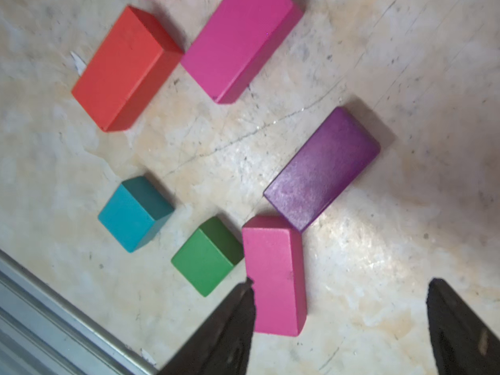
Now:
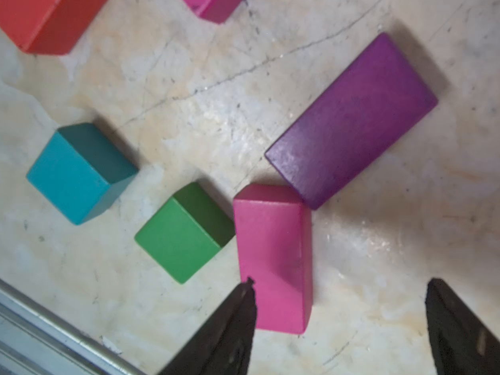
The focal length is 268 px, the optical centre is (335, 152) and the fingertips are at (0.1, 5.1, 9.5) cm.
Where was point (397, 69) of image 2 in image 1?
[349, 130]
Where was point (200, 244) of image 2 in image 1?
[218, 264]
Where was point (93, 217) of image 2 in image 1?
[141, 246]
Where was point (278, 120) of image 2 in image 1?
[273, 167]
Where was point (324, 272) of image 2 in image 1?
[314, 285]
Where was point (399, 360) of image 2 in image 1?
[382, 363]
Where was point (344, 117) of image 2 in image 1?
[316, 164]
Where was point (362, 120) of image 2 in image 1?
[329, 166]
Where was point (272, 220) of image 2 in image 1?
[270, 242]
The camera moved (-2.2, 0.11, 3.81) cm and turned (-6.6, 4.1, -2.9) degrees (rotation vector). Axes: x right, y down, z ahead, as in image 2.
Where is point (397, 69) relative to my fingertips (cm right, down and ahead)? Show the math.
Match in image 1: (349, 130)
Lens distortion: small
Corrected for the turn = (349, 130) rotated by (6.6, -4.1, 2.9) degrees = (332, 99)
Shift in x = 332 - 397 = -65 px
Pixels from centre = 332 - 335 = -3 px
Depth = (focal length × move right - pixels from centre × move ahead) / shift = (268 × (-2.2) - (-3) × 3.81) / (-65) = (-589.6 - (-11.43)) / (-65) = -578.17 / (-65) = 8.9 cm
Right of the camera ≈ 2.1 cm
Down from the camera ≈ -2.6 cm
From the fingertips = (right, down, depth) - fingertips = (2.1, -2.6, 8.9) - (0.1, 5.1, 9.5) = (2.0, -7.7, -0.6) cm
Between the fingers? no
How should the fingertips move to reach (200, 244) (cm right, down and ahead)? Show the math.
Match in image 1: (218, 264)
Lens distortion: small, but non-square pixels can throw off triangulation
Depth ≈ 11.4 cm
Right of the camera ≈ -5.8 cm
Down from the camera ≈ 3.7 cm
From the fingertips = (right, down, depth) - fingertips = (-5.8, 3.7, 11.4) - (0.1, 5.1, 9.5) = (-5.9, -1.4, 1.9) cm
Between the fingers? no
